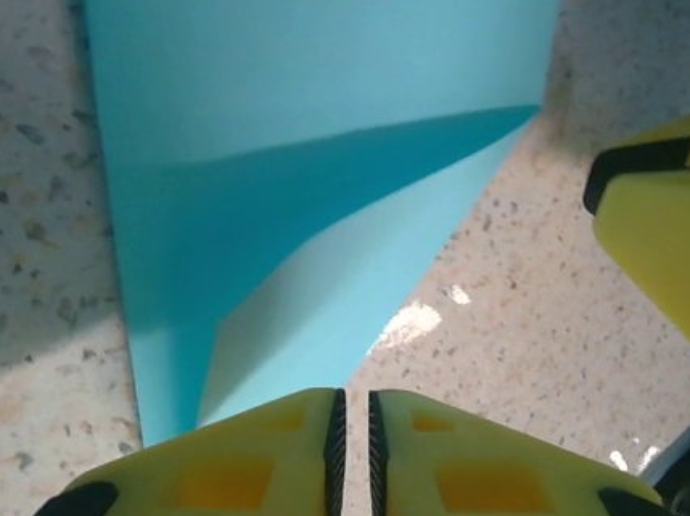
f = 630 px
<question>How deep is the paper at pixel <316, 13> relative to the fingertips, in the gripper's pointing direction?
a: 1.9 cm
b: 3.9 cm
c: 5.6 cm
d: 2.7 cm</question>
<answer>b</answer>
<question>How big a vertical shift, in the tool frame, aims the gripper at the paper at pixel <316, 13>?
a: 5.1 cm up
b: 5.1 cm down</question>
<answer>a</answer>
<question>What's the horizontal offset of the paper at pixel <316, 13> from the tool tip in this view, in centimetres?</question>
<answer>0.8 cm to the left.</answer>
